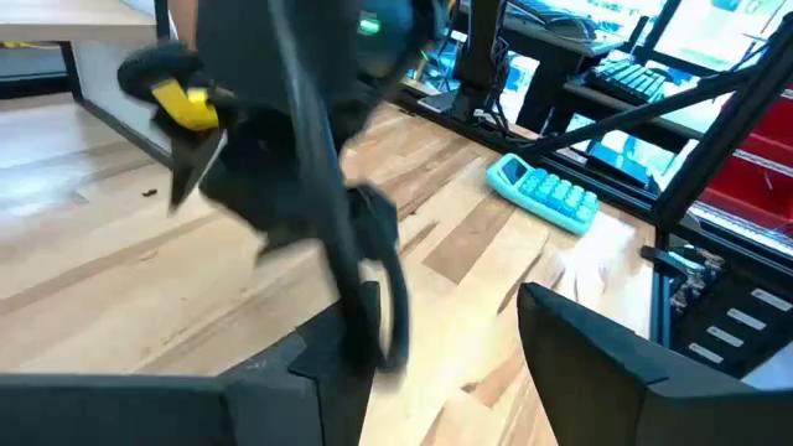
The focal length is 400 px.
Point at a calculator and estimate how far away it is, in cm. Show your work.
Location: (558, 200)
Endpoints: (490, 167), (592, 217)
Size in pixels = sqrt((592 - 490)^2 + (217 - 167)^2) = 114 px
Real size ≈ 15.3 cm
Distance = focal length * real size / size in pixels = 400 * 15.3 / 114 = 53.7 cm
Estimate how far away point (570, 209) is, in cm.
52.6
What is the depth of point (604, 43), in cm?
112.1
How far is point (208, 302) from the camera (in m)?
0.309
